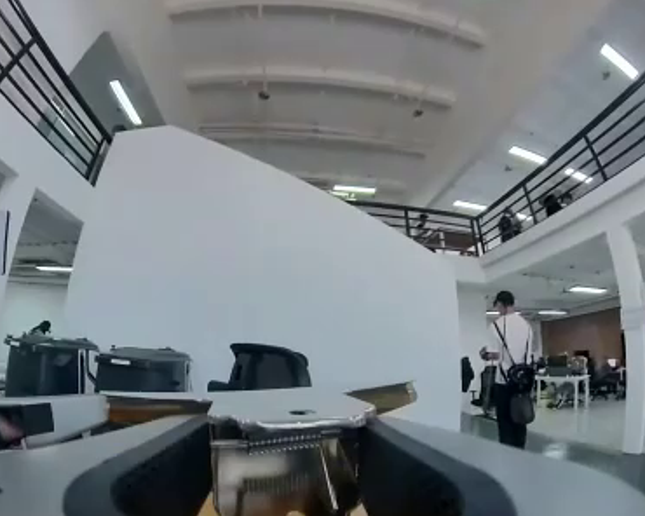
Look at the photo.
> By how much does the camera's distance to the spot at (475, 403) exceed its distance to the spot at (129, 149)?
My estimate is 1.82 m.
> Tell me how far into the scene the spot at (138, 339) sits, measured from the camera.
Around 1.95 m.
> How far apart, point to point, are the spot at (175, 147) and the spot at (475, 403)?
I'd say 6.59 m.
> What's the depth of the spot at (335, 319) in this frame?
2.33 m from the camera.
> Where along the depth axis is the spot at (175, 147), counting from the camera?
It's about 2.74 m away.
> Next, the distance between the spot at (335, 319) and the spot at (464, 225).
Estimated: 4.16 m.
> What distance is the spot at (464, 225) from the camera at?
About 5.16 m from the camera.
